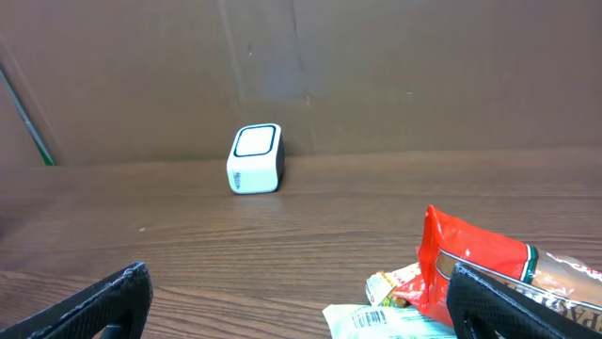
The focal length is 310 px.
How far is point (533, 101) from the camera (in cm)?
50.9
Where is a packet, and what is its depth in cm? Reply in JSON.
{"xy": [552, 278], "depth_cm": 17.9}
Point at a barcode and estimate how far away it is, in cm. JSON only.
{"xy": [367, 319], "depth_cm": 21.5}
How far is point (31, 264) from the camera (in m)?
0.454
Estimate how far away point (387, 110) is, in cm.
58.2
